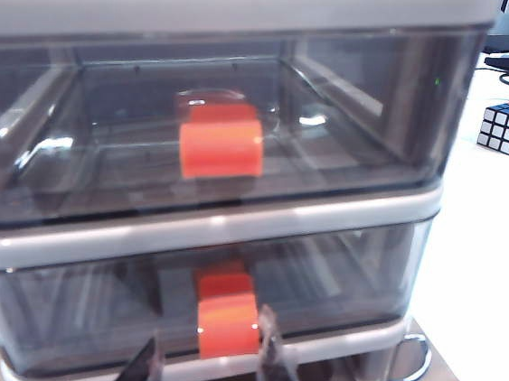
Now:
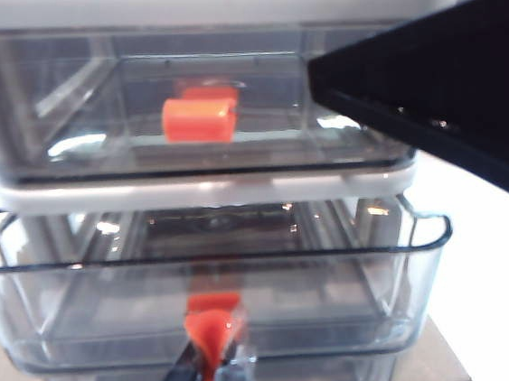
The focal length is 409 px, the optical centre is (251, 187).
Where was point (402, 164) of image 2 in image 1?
[433, 184]
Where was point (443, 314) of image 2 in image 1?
[430, 315]
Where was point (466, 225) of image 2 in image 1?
[444, 224]
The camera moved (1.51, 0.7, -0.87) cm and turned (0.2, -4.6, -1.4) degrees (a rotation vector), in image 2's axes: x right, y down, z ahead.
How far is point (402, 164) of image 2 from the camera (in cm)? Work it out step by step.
Same point in image 1: (433, 184)
Lens distortion: small
Without the rotation = (433, 184) rotated by (-0.2, 4.6, 1.4) degrees = (474, 190)
Parallax in x = 474 − 402 = 72 px
Pixels from centre = 474 − 251 = 223 px
Depth = (focal length × move right − pixels from centre × move ahead) ÷ parallax = (409 × 1.51 − 223 × (-0.87)) ÷ 72 = (617.59 − (-194.01)) ÷ 72 = 811.6 ÷ 72 = 11.3 cm
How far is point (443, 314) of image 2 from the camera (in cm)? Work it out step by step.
Same point in image 1: (430, 315)
Lens distortion: small
Without the rotation = (430, 315) rotated by (-0.2, 4.6, 1.4) degrees = (467, 327)
Parallax in x = 467 − 443 = 24 px
Pixels from centre = 467 − 251 = 216 px
Depth = (focal length × move right − pixels from centre × move ahead) ÷ parallax = (409 × 1.51 − 216 × (-0.87)) ÷ 24 = (617.59 − (-187.92)) ÷ 24 = 805.51 ÷ 24 = 33.6 cm
